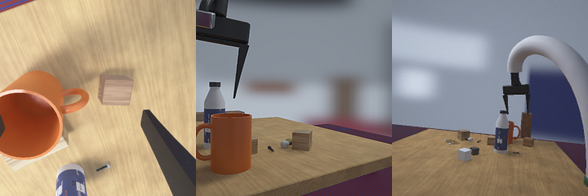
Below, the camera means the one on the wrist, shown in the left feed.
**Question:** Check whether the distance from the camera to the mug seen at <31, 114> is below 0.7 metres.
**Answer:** yes

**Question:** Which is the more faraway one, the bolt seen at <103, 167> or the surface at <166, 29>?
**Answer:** the bolt seen at <103, 167>

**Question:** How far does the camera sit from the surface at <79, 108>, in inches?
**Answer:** 7.2 inches

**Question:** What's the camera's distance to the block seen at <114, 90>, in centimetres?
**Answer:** 24.0 centimetres

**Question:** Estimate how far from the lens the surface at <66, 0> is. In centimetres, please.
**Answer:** 22.3 centimetres

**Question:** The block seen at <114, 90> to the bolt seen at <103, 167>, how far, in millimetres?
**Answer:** 176 millimetres

